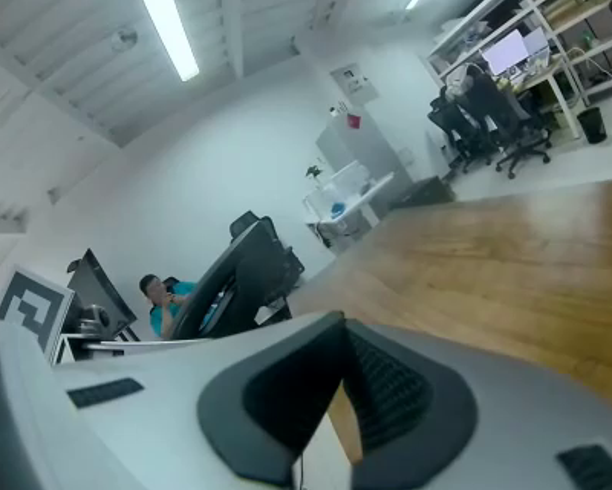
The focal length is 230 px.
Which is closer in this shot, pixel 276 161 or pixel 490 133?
pixel 490 133

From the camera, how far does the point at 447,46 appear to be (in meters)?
2.27

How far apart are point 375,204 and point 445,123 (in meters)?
1.44

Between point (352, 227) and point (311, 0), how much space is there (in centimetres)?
261.6

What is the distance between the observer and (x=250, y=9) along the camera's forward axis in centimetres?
147.3

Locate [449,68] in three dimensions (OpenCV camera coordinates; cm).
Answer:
(207.1, -255.4, 232.7)

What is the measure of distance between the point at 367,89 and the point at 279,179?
1585 mm

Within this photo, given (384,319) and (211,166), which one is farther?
(211,166)

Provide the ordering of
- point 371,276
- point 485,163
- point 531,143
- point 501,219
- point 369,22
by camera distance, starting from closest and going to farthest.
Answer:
point 501,219 → point 371,276 → point 531,143 → point 485,163 → point 369,22

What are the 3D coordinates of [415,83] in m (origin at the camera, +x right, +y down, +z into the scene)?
(1.520, -2.263, 2.499)

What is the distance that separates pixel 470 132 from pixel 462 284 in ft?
8.87

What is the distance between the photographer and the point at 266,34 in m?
1.91

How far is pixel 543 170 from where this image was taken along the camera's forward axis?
3.970 ft

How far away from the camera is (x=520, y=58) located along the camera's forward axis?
124.4 cm

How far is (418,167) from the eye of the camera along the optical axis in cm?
252.1

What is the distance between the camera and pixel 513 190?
1395 millimetres

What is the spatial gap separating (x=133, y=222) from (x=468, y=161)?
13.494ft

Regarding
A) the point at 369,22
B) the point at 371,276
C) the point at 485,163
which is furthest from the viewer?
the point at 369,22

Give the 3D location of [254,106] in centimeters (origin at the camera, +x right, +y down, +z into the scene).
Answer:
(-62.5, -152.4, 229.3)

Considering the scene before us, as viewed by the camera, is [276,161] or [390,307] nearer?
[390,307]

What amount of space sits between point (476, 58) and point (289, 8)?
2449mm

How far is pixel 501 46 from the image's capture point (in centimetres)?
134.1

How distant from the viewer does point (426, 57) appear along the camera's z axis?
8.136ft
